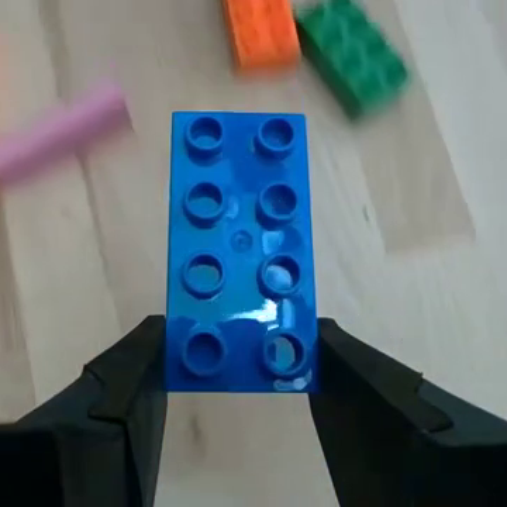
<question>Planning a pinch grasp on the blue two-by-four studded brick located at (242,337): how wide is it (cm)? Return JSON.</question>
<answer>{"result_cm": 3.1}</answer>
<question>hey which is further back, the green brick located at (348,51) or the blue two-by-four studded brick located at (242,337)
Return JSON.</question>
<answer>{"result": "green brick"}</answer>
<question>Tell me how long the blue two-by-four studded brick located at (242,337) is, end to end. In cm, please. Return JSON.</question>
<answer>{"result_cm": 6.3}</answer>
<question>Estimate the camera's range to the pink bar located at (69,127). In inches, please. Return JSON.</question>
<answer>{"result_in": 8.7}</answer>
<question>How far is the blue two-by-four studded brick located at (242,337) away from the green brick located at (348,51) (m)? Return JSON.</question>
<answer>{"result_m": 0.195}</answer>
